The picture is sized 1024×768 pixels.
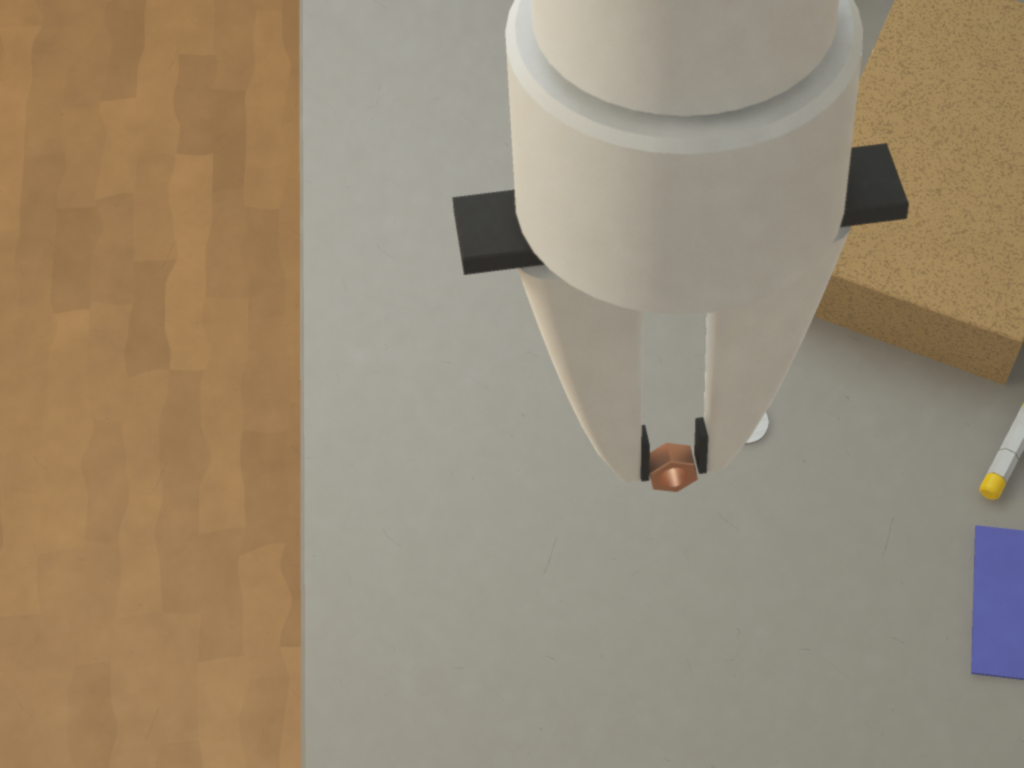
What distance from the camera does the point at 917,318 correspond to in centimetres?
92.6

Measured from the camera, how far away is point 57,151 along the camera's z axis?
189.9 centimetres

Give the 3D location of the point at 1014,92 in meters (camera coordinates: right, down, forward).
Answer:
(0.238, -0.138, 0.970)

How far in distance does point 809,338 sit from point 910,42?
0.155 meters

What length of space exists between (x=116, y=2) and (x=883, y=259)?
122.7 centimetres

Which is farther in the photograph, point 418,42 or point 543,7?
point 418,42

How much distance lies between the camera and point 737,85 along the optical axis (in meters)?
0.419

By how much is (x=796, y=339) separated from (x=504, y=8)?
1.866 feet

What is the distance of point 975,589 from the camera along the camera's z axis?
89.5 cm

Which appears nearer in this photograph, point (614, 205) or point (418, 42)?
point (614, 205)

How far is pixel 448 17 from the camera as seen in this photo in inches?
41.26

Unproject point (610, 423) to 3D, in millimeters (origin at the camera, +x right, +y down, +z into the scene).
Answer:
(26, 10, 536)

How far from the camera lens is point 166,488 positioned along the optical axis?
1.736 m

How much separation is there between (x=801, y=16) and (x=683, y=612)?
51.1 centimetres

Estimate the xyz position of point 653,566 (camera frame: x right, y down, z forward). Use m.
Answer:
(0.063, 0.081, 0.905)

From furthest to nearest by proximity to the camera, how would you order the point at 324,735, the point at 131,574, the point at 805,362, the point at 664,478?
1. the point at 131,574
2. the point at 805,362
3. the point at 324,735
4. the point at 664,478

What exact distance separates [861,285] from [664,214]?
50.1 cm

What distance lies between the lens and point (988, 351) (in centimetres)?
92.5

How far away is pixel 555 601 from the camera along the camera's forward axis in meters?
0.898

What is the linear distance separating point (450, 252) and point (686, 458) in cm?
43.4

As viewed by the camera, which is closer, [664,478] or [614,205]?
[614,205]

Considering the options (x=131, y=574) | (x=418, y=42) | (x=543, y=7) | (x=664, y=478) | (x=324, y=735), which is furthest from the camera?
(x=131, y=574)

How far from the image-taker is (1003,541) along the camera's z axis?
90.6 centimetres
